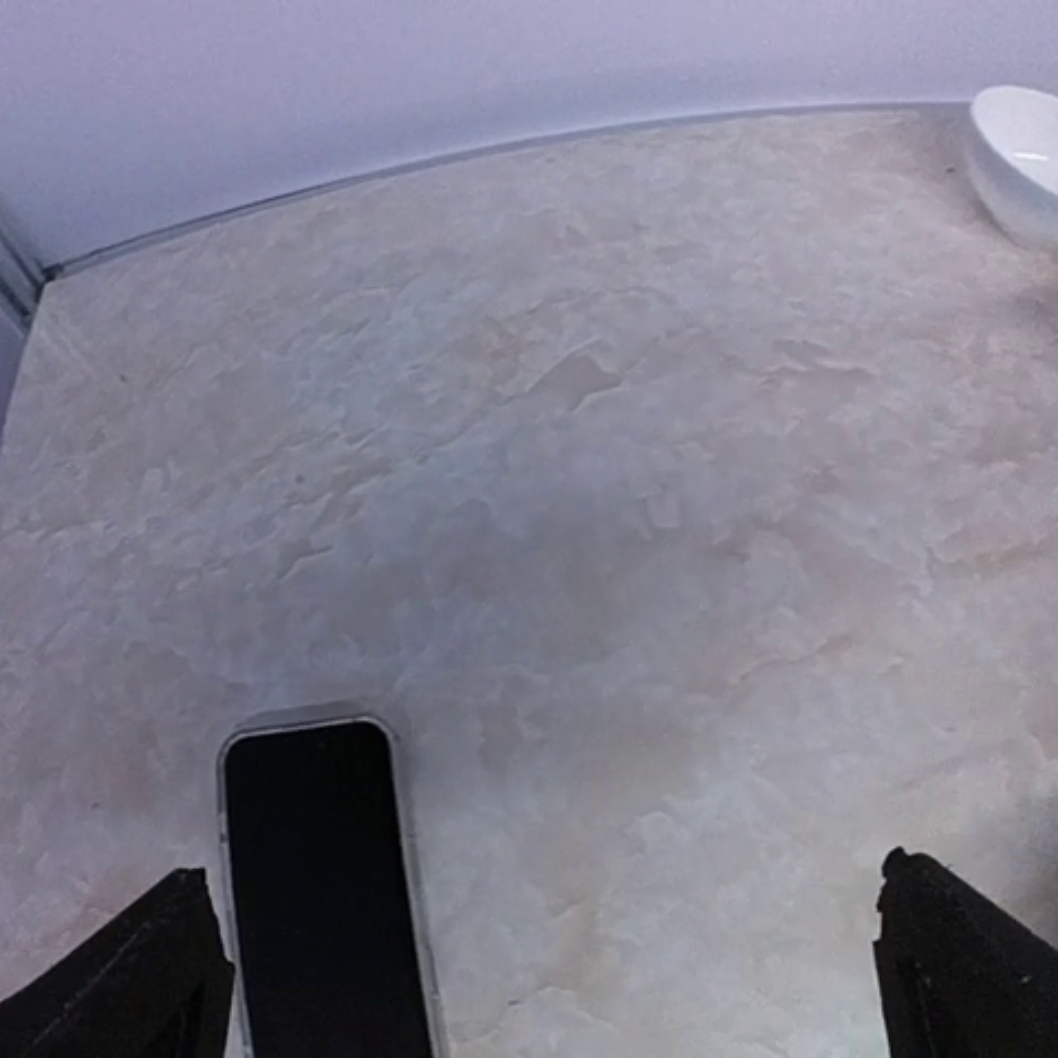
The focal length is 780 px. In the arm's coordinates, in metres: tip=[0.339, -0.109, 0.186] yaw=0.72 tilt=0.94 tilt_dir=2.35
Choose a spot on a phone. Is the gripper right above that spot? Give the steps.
Phone: at (325, 915)
Spot straight below the gripper: (594, 909)
Error right in the image ≈ -0.096 m
Error up in the image ≈ -0.005 m
Image right, in the arm's axes = (cos(yaw), sin(yaw)) = (cos(0.72), sin(0.72)) = (0.752, 0.659)
Image up, in the arm's axes = (-sin(yaw), cos(yaw)) = (-0.659, 0.752)
Move = error right × image right + error up × image up = -0.096 × (0.752, 0.659) + (-0.005) × (-0.659, 0.752) = (-0.069, -0.067) m
Target = tip + move = (0.339, -0.109) + (-0.069, -0.067) = (0.270, -0.176) m
Distance to move = √((-0.069)² + (-0.067)²) = 0.096 m
Lined up (within 0.02 m)? 0.096 ≥ 0.02, so no
